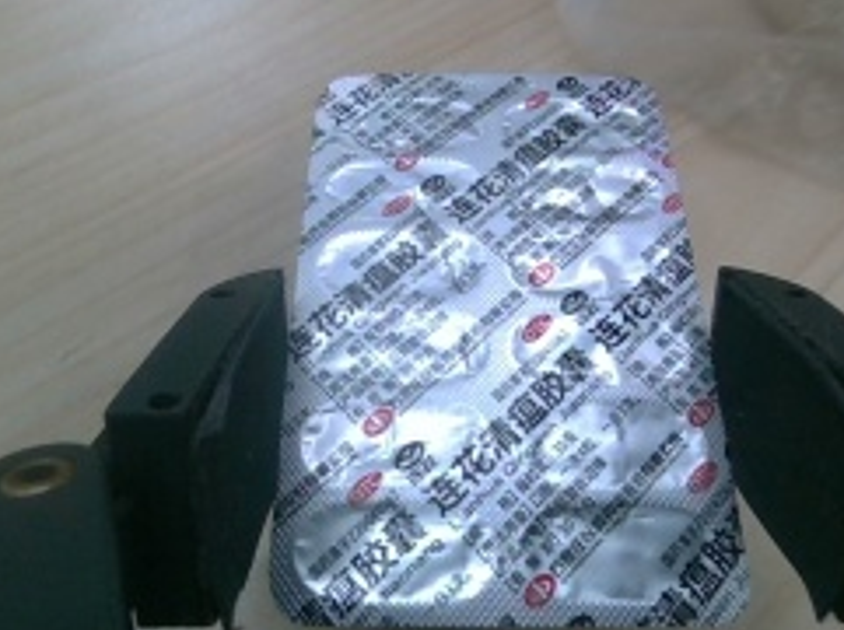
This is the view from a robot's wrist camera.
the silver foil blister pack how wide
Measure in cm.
5.1 centimetres
